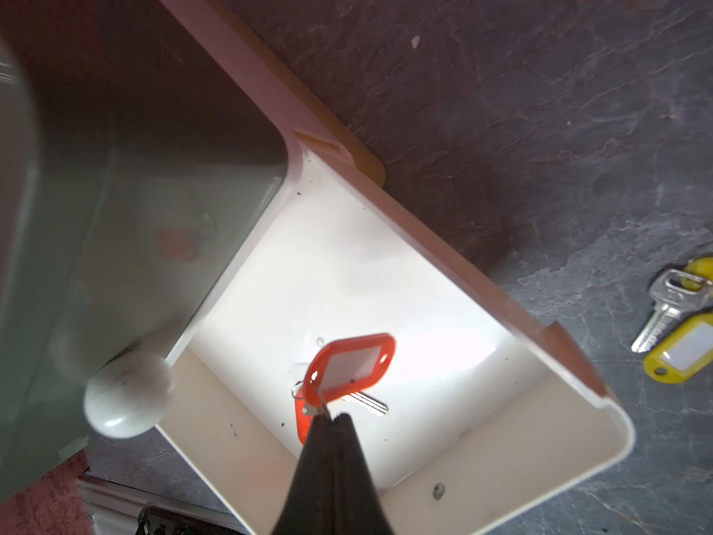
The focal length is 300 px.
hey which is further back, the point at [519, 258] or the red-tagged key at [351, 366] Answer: That would be the point at [519, 258].
